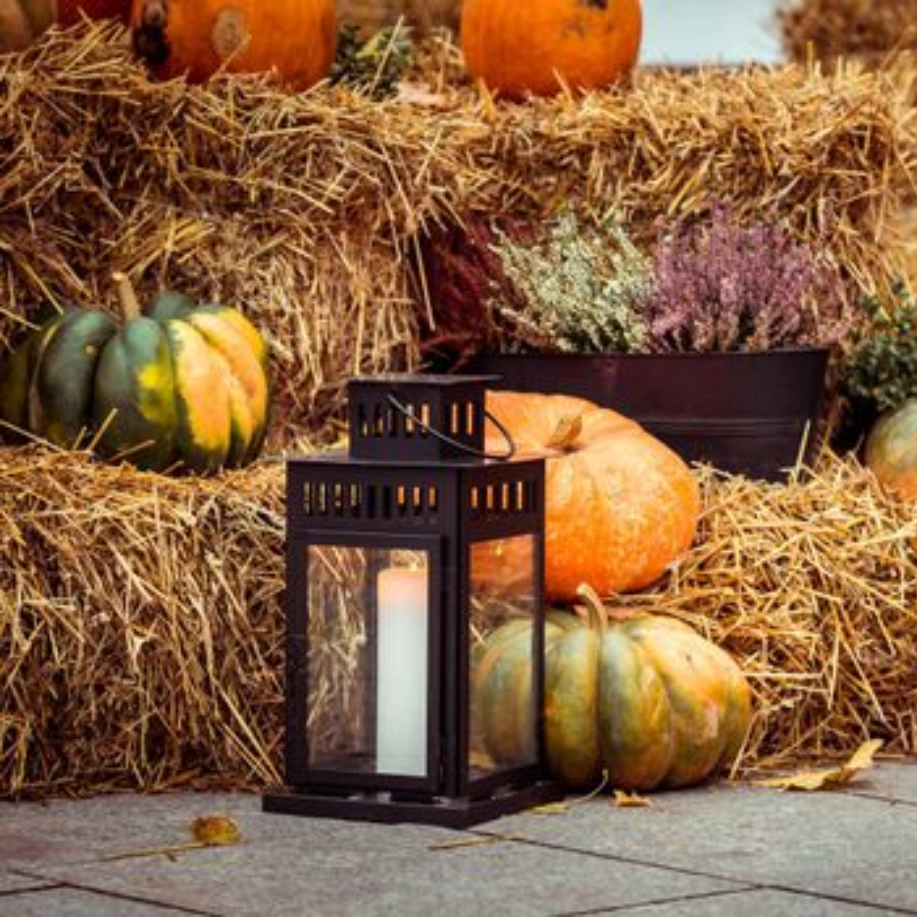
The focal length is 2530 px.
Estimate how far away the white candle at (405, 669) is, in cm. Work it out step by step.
Edge pixels: (402, 565), (401, 775)
Actual span: about 35.2 cm
Span in pixels = sqrt((402 - 401)^2 + (775 - 565)^2) = 210 px
Distance = focal length * actual span / span in pixels = 2530 * 35.2 / 210 = 424.1 cm
